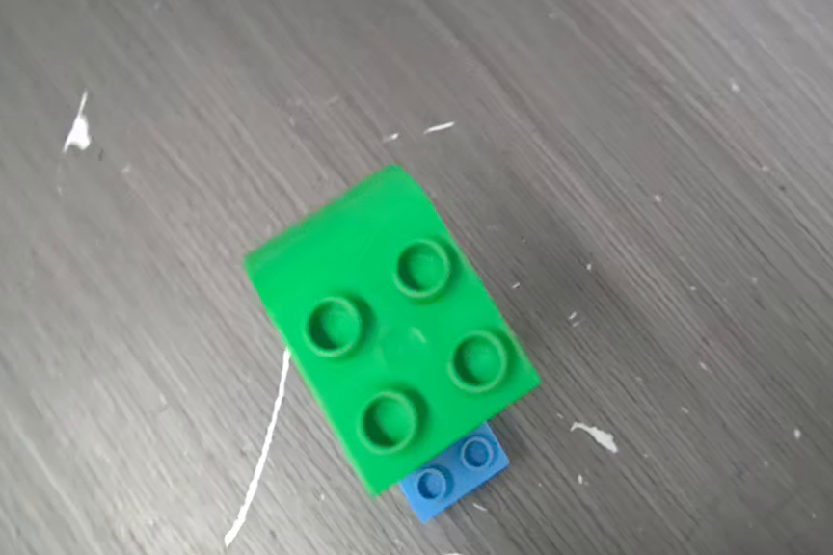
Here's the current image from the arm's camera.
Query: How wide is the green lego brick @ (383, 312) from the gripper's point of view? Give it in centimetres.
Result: 3.1
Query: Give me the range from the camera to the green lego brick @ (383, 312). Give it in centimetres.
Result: 10.2
